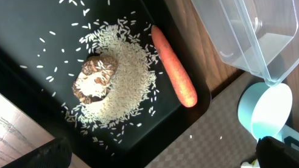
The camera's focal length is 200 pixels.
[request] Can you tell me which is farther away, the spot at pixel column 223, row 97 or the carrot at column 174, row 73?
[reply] spot at pixel column 223, row 97
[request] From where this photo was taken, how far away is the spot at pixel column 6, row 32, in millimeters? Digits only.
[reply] 209
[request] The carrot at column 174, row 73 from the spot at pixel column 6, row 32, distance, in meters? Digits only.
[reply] 0.197
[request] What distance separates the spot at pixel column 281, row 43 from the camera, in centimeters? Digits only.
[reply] 30.4
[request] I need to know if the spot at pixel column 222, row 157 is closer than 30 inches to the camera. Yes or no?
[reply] yes
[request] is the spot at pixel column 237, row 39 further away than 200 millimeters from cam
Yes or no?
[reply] yes
